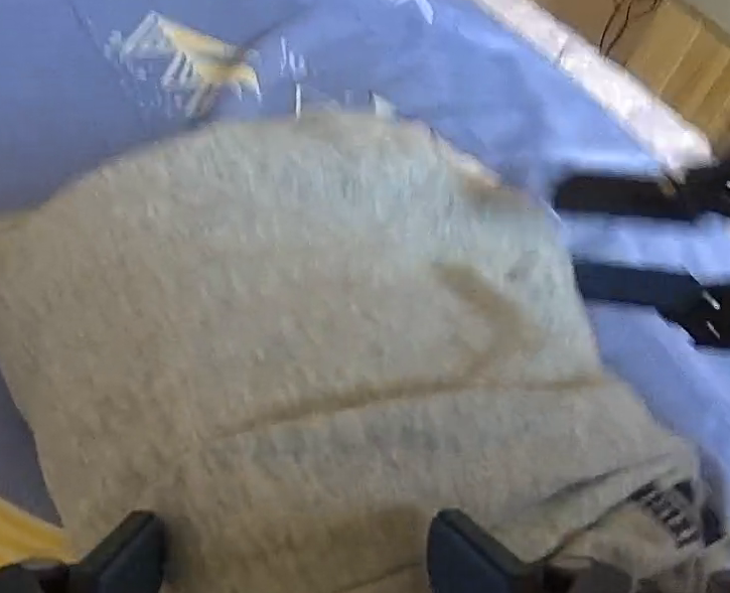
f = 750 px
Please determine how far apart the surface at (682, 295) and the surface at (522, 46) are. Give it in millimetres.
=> 515 mm
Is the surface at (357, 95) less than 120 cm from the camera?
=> Yes
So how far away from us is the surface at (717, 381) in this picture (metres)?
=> 0.421 m
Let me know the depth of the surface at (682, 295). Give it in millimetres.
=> 298 mm
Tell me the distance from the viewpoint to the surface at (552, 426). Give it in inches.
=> 6.2 in
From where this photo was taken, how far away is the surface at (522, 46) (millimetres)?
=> 743 mm
